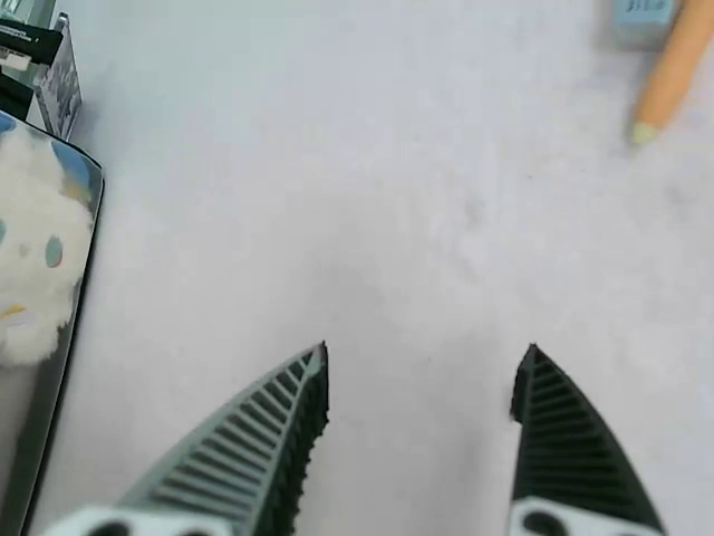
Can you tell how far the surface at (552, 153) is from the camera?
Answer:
around 160 millimetres
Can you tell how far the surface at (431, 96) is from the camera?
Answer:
around 191 millimetres
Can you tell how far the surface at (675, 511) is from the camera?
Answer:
around 119 millimetres
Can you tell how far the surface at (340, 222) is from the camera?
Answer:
around 196 millimetres
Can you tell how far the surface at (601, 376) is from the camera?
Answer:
around 136 millimetres
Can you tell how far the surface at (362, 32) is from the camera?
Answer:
around 220 millimetres
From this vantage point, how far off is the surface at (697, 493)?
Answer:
around 118 millimetres
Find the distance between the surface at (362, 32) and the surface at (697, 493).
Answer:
around 202 millimetres
